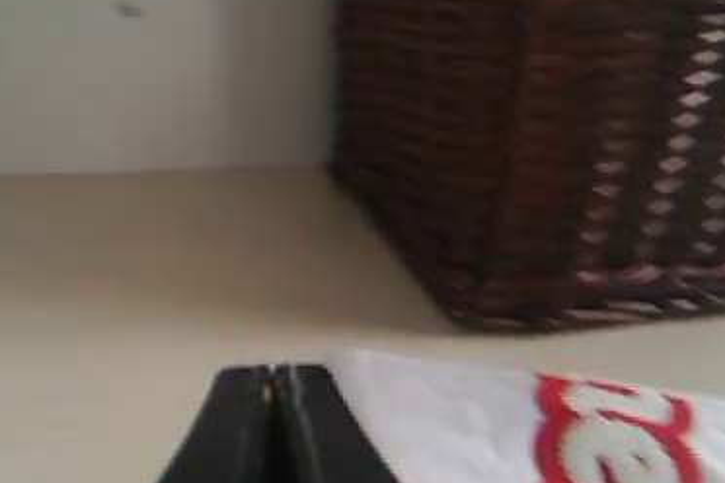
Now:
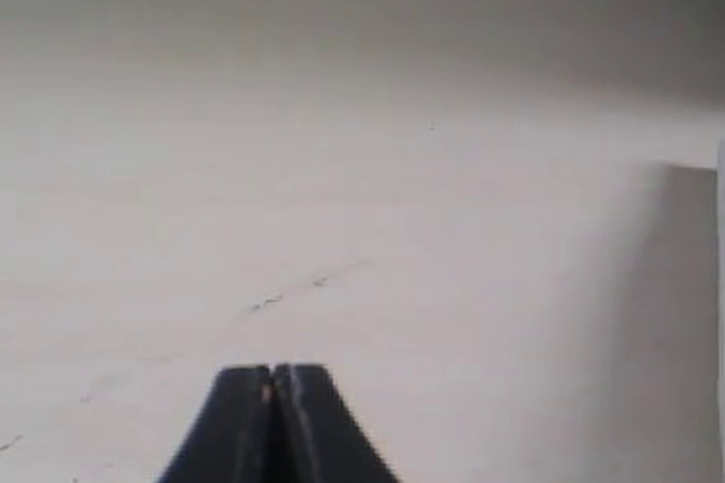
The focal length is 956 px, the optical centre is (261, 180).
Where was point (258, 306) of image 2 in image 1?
out of view
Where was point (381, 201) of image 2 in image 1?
[10, 446]
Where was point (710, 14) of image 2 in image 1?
[307, 234]
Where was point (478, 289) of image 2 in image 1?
out of view
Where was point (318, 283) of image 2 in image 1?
out of view
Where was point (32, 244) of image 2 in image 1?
out of view
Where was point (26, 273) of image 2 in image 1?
out of view
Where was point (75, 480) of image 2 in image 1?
out of view
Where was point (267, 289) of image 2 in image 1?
out of view
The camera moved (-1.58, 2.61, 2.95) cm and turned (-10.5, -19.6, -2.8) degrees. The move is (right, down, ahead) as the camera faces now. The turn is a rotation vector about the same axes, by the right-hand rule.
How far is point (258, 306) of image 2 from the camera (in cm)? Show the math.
Match in image 1: out of view, so can't triangulate
Depth by eye ≈ 38.3 cm
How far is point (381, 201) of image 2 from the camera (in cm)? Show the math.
Match in image 1: (10, 446)
Lens distortion: small
With the camera's turn undone = (10, 446) rotated by (10.5, 19.6, 2.8) degrees = (338, 254)
Shift in y = 254 - 201 = 53 px
Pixels from centre = 254 - 180 = 74 px
Depth = (focal length * move down - pixels from centre * move ahead) / shift = (956 * 2.61 - 74 * 2.95) / 53 = (2495.16 - 218.3) / 53 = 2276.86 / 53 = 43.0 cm
